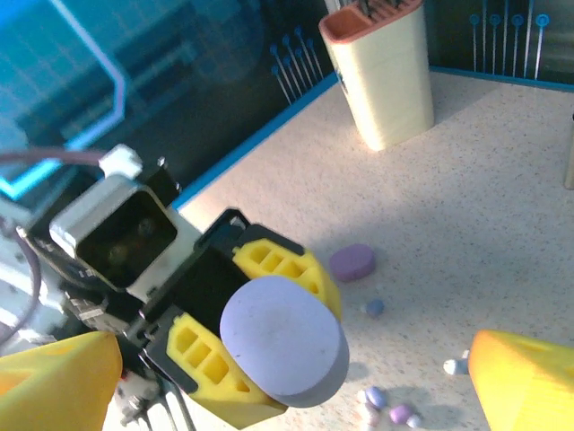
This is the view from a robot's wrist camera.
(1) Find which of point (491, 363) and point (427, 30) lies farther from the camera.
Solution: Point (427, 30).
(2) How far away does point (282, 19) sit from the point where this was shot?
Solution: Approx. 0.766 m.
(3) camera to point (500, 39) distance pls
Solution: Approx. 0.590 m.
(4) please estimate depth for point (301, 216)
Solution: Approx. 0.586 m.
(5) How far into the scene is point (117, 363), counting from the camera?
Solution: Approx. 0.095 m.
